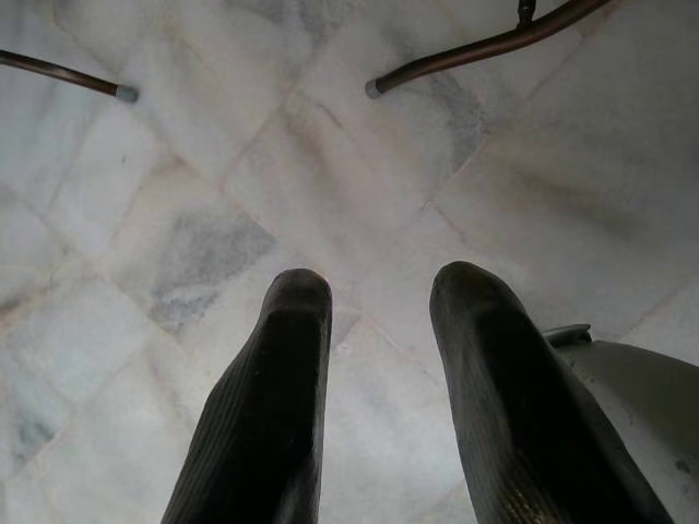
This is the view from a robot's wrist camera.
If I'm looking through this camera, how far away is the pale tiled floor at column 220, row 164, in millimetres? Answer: ~742mm
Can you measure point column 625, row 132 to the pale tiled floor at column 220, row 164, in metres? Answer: ~0.616m
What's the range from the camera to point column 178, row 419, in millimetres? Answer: ~770mm
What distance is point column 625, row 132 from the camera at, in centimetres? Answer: ~61.2cm
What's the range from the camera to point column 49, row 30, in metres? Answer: ~0.831m
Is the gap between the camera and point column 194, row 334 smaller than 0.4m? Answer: no
